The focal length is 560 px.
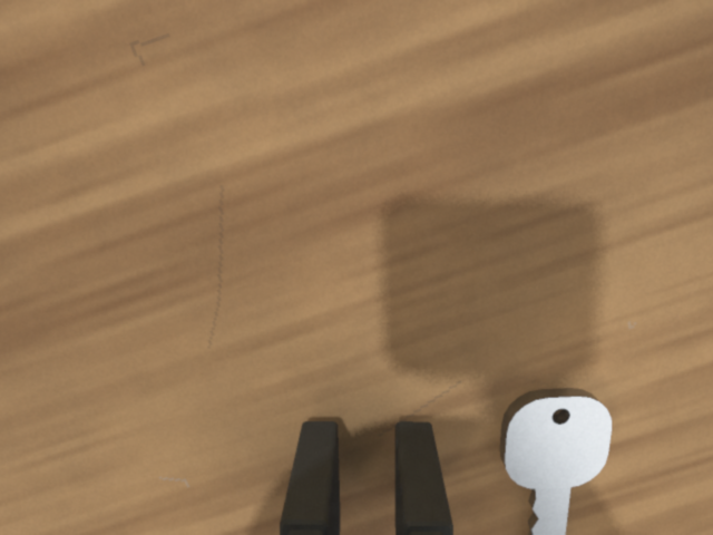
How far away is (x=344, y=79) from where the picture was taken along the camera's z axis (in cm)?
10.2

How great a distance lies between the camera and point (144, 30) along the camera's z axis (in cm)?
9.7

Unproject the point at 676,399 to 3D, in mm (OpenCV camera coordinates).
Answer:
(72, 30, 127)

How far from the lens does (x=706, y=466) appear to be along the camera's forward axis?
133 mm

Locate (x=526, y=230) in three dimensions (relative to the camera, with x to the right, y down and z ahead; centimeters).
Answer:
(3.4, -0.8, 11.3)

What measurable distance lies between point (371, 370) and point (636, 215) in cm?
6.3

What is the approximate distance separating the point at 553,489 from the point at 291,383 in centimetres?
6.5

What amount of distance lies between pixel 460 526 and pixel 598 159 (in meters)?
0.089

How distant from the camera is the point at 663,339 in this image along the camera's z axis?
12.2 cm

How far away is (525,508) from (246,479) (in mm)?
66

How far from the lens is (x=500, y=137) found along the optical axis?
107 millimetres

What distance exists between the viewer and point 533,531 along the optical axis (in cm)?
13.1

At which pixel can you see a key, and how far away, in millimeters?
(554, 449), 124 millimeters

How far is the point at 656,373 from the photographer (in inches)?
4.91

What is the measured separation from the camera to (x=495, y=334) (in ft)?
0.391
